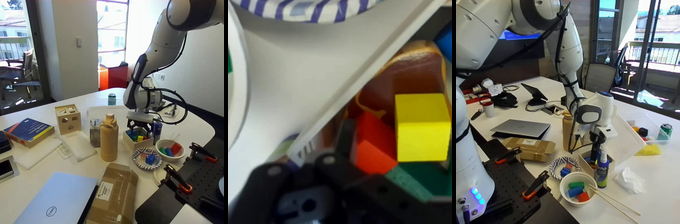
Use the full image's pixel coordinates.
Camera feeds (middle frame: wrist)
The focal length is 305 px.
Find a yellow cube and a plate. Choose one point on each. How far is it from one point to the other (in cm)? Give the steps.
Yellow cube: at (423, 129), depth ≈ 17.0 cm
Plate: at (298, 4), depth ≈ 17.2 cm
Difference across the image ≈ 9.9 cm
Depth difference = 17.2 - 17.0 = 0.2 cm
Total distance = √(difference across the image² + depth difference²) = √(9.9² + 0.2²) = 9.9 cm
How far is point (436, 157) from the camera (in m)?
0.180
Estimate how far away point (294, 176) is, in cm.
11.3
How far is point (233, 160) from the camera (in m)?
0.243
